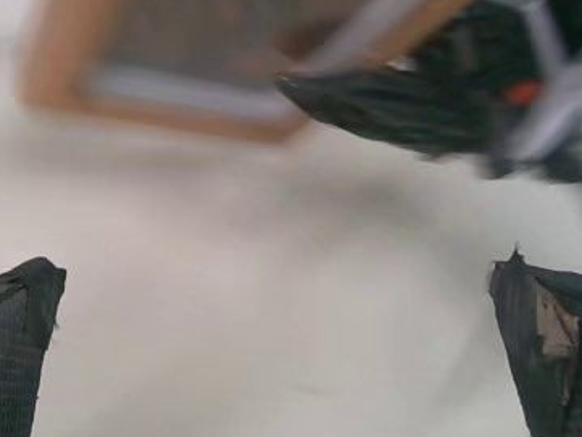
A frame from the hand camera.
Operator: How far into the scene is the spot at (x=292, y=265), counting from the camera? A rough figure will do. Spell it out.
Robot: Thirty-two centimetres
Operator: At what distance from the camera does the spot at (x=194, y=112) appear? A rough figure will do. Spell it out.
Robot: Twenty-five centimetres
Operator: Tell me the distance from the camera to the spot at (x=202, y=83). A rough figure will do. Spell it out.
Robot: Twenty-four centimetres
